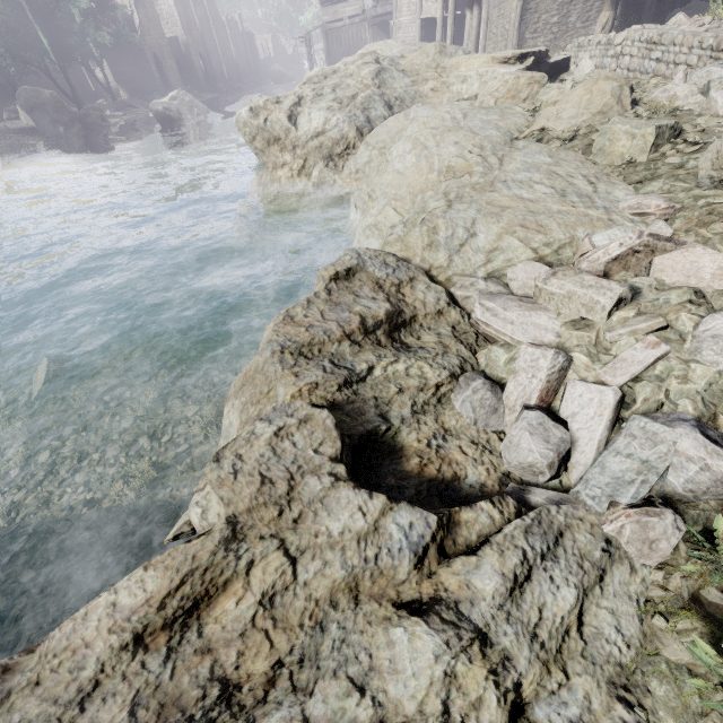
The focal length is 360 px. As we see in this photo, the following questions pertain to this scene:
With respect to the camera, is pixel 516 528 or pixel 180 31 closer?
pixel 516 528

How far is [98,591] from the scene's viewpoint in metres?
3.31

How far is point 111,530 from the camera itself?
3.80 m

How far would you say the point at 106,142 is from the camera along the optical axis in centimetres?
2983

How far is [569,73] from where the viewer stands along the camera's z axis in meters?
10.6

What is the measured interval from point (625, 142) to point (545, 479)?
15.3 feet

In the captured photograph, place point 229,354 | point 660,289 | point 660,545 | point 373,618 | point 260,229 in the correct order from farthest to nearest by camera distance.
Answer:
point 260,229 → point 229,354 → point 660,289 → point 660,545 → point 373,618

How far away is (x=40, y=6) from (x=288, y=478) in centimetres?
5164

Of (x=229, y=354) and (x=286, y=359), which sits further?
(x=229, y=354)

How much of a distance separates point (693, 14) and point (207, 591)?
832 inches

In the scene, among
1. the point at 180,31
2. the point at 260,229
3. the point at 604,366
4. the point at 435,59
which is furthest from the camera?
the point at 180,31

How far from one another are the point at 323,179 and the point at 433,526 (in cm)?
961

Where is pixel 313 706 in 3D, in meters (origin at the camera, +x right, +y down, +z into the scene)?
(-0.22, 1.60, 1.68)

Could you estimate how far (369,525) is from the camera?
208cm

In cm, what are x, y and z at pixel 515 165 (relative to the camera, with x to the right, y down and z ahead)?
(221, -281, 518)

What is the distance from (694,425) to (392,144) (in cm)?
828

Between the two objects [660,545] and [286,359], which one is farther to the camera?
[286,359]

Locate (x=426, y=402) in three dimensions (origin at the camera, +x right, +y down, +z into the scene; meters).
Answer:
(0.53, 0.34, 2.96)

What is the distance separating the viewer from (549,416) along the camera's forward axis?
2.67 metres

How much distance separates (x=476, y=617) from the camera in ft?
6.03

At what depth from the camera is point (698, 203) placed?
3.70 m

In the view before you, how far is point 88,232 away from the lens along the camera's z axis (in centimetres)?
1316

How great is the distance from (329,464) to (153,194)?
65.1 ft
